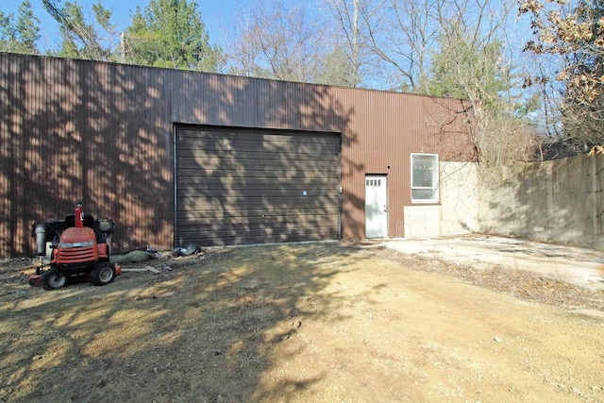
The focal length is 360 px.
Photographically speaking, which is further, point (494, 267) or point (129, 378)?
point (494, 267)

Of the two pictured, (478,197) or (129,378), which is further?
(478,197)

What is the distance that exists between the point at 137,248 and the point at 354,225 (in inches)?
241

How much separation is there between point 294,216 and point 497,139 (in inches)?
298

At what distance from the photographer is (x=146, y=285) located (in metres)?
5.41

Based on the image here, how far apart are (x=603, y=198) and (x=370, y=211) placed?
19.4ft

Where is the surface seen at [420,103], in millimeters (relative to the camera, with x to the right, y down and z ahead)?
(3964, -3285, 11898)

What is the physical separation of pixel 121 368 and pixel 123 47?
20.2 m

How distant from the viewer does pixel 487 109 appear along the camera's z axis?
12.7 metres

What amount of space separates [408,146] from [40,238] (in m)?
10.1

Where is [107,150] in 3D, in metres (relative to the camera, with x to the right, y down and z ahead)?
(-4.80, -1.25, 8.75)

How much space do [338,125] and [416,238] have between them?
4.42 metres

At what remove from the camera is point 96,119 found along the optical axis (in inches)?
342

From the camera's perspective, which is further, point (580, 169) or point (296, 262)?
point (580, 169)

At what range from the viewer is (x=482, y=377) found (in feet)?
8.69

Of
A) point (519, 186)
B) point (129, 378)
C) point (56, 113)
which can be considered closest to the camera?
point (129, 378)

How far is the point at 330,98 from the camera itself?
35.4ft

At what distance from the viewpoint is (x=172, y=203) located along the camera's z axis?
916cm

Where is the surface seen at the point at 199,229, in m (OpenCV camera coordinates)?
(-2.73, 0.76, 9.49)

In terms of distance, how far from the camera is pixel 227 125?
31.8 ft

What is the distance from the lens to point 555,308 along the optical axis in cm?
438

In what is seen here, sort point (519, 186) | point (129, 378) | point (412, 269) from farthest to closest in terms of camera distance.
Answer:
point (519, 186), point (412, 269), point (129, 378)

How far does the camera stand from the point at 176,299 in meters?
4.62
